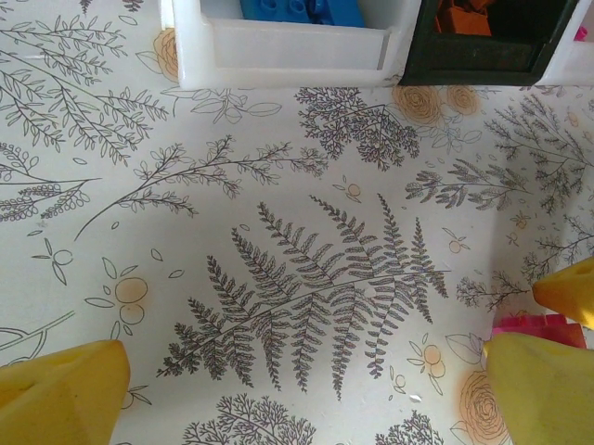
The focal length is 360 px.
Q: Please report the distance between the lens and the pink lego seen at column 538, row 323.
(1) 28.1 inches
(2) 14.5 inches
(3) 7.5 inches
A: 3
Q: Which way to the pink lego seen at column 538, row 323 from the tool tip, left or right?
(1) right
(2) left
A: 1
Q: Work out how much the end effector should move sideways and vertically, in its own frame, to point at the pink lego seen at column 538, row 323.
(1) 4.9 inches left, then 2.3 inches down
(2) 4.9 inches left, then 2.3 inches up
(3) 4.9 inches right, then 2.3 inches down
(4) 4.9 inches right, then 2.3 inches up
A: 3
